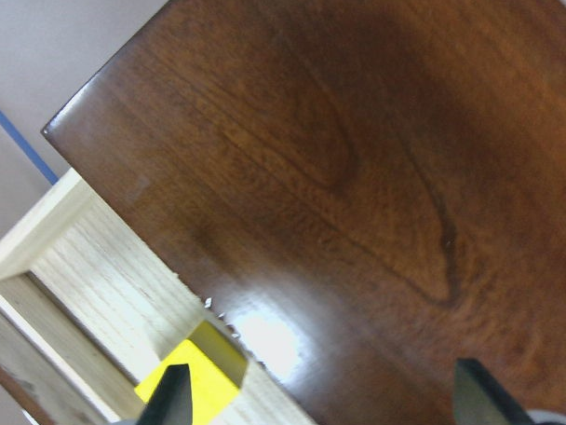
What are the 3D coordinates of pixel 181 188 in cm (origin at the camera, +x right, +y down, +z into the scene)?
(-5.6, -1.3, 24.0)

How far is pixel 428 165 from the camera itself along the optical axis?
0.237 m

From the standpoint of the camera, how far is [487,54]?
0.777ft

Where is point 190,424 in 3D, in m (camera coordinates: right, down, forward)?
(-0.031, 0.071, 0.144)

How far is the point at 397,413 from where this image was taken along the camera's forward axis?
9.33 inches

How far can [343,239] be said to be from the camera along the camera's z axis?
0.238 meters

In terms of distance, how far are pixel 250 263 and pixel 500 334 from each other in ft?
0.469

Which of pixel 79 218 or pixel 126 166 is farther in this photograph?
pixel 79 218

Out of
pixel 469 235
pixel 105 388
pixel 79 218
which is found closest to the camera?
pixel 469 235

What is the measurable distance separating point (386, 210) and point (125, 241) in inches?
7.89

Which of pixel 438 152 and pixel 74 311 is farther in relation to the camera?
pixel 74 311

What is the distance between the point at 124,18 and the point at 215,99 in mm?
294

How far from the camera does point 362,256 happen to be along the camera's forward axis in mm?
238

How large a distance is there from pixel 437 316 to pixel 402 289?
0.024 metres

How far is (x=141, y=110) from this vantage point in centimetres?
24.1

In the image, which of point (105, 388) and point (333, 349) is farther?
point (105, 388)

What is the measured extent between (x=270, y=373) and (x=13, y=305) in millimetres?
188

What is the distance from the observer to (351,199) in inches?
9.38

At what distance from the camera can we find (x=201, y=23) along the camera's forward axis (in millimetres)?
240

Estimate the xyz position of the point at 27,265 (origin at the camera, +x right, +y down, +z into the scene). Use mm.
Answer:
(-190, 39, 321)

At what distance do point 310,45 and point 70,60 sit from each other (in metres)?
0.335

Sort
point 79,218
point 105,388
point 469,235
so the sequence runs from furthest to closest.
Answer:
1. point 79,218
2. point 105,388
3. point 469,235

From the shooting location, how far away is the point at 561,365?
0.235 m
